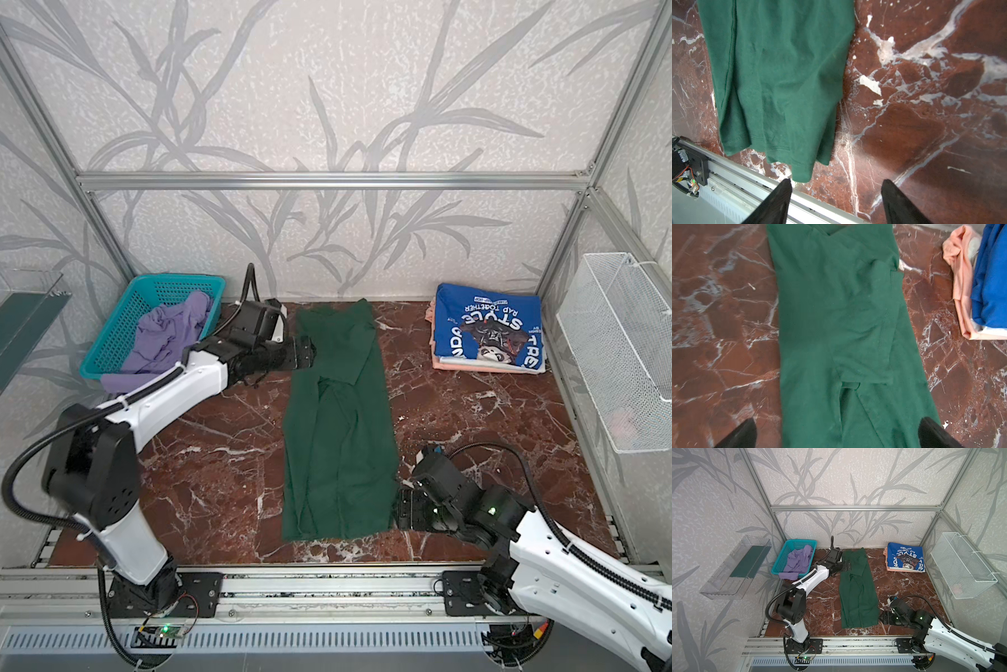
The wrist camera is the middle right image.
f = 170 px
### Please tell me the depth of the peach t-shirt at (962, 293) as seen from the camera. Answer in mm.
Looks like 355 millimeters.

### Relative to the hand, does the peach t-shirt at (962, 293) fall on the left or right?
Should be right.

